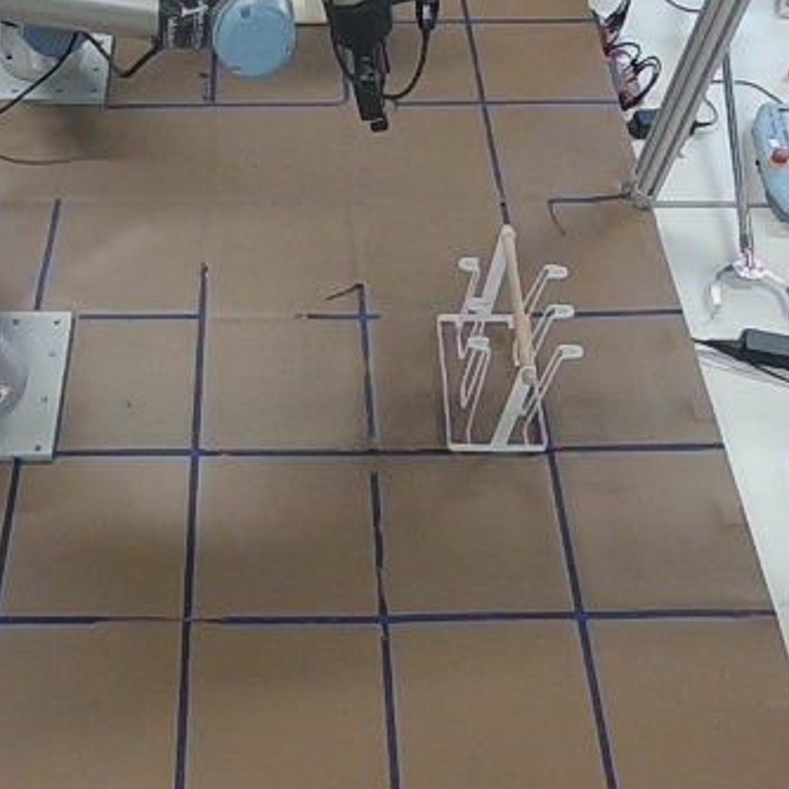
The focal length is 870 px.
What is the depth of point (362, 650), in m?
1.038
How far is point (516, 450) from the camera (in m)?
1.177
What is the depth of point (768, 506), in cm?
121.6
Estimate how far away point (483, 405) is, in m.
1.214
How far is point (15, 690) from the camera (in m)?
1.023
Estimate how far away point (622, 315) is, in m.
1.293
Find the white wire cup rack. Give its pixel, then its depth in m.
(494, 379), 1.225 m
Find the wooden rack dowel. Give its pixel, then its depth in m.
(527, 376), 1.029 m
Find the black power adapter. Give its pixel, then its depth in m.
(787, 350), 1.329 m
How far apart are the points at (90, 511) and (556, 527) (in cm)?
60.1
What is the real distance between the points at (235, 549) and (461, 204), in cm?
70.8
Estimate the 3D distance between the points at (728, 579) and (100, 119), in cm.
123.0
